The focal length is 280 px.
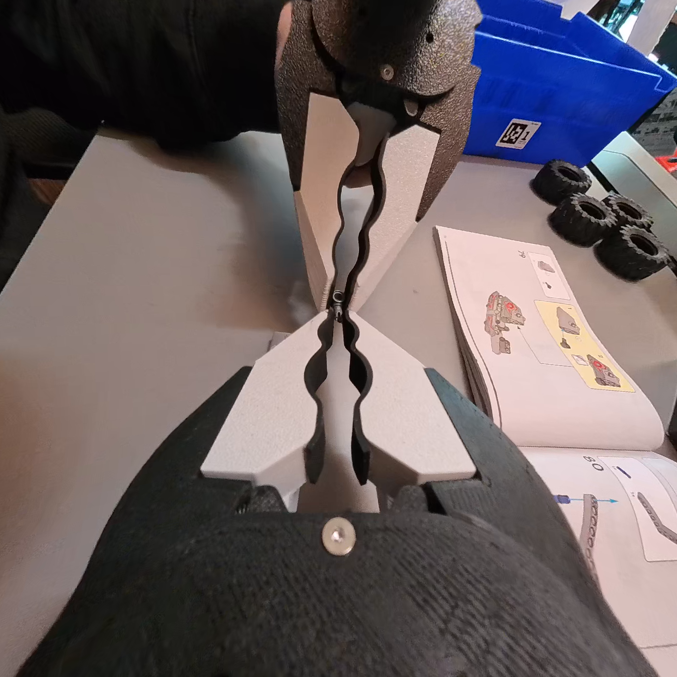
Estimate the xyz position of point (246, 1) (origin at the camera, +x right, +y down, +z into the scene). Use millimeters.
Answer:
(-57, -208, 175)

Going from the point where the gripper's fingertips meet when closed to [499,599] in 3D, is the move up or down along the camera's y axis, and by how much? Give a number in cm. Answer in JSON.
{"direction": "down", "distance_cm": 5.4}

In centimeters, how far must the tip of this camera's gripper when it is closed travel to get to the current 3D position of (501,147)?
35.7

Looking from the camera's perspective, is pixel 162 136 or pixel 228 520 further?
pixel 162 136

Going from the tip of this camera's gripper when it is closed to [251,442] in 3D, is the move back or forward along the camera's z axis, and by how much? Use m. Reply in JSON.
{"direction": "back", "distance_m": 0.083}

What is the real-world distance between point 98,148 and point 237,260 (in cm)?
16.3

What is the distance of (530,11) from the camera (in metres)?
0.386

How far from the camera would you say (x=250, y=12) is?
0.177 meters

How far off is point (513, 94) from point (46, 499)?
480mm

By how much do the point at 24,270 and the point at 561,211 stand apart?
1.491 ft

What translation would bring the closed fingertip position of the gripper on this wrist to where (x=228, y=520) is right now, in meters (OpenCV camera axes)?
(-0.020, 0.048, -0.101)

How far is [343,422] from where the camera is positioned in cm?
16.6

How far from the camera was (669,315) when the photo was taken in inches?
10.74

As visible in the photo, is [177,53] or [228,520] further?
[177,53]

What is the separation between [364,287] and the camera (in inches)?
6.03

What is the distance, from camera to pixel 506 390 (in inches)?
7.11

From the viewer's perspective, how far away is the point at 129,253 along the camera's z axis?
193mm

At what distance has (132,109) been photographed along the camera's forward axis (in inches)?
9.06

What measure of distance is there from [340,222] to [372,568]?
134 mm

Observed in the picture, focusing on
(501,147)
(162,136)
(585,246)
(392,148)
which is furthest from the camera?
(501,147)

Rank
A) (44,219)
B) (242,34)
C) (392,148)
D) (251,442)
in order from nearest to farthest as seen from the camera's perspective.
(251,442) → (392,148) → (242,34) → (44,219)

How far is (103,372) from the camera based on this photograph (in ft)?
0.506

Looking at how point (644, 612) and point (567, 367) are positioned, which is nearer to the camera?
point (644, 612)

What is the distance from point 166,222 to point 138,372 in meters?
0.120

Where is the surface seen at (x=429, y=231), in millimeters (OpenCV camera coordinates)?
(85, -100, 267)

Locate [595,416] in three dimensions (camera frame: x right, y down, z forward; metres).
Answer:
(0.166, 0.051, 0.184)

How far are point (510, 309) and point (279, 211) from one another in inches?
8.24
